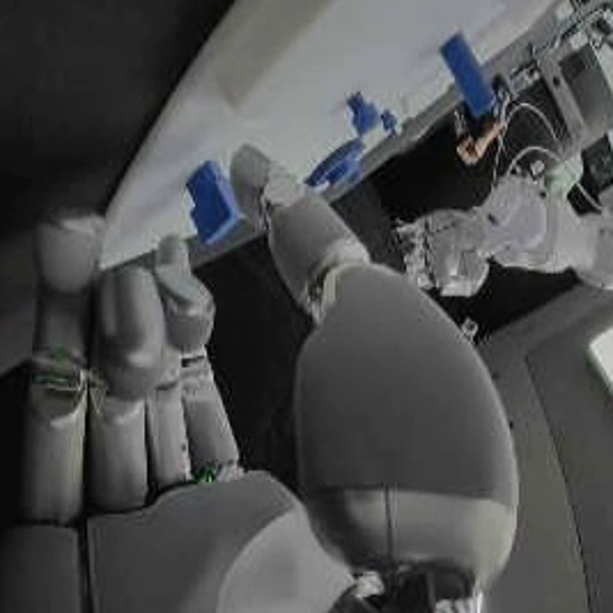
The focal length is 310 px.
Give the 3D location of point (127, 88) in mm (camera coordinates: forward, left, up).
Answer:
(66, 47, 48)

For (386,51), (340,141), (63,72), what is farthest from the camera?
(340,141)

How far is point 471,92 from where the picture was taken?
14.7 centimetres

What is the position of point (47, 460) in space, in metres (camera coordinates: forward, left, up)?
(0.058, 0.066, -0.034)

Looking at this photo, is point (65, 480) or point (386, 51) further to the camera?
point (386, 51)

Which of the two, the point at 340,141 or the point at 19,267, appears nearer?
the point at 19,267

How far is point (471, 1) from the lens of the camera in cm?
10.6

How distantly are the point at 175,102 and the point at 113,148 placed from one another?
0.025 meters

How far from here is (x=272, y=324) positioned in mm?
975

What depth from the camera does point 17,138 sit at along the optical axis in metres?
0.049

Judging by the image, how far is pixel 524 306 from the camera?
3354mm

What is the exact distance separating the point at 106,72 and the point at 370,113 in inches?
4.44

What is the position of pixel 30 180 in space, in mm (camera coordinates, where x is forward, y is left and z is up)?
(63, 79, 30)

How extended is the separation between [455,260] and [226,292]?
64.5 cm

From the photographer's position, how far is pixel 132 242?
14.7 cm

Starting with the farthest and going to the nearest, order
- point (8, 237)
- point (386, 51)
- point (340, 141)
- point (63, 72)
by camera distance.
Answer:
point (340, 141)
point (386, 51)
point (8, 237)
point (63, 72)

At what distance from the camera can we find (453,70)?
146 mm

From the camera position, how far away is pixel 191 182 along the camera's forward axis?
0.129m

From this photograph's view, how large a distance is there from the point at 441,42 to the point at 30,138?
0.617 feet

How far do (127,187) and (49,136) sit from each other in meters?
0.041

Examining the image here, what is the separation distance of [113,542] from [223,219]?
106mm

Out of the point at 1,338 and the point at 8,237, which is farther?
the point at 1,338

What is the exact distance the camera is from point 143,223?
0.137 meters
